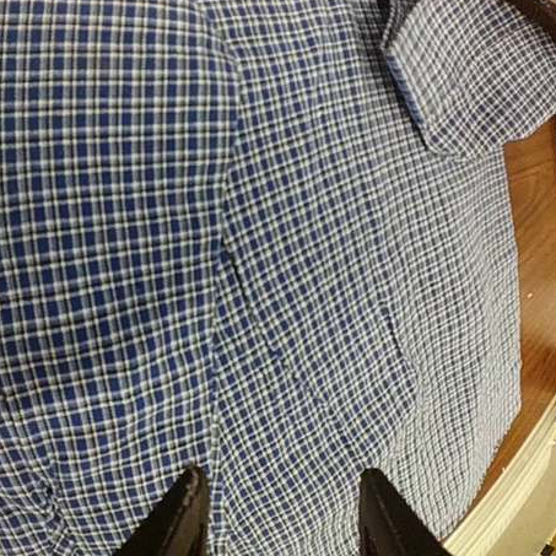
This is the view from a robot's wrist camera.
pre-approach TCP alignment for the flat cloth at (x=123, y=214):
Left 4.9 cm, up 5.4 cm
fingertips to the flat cloth at (x=123, y=214) along approach axis:
5.2 cm
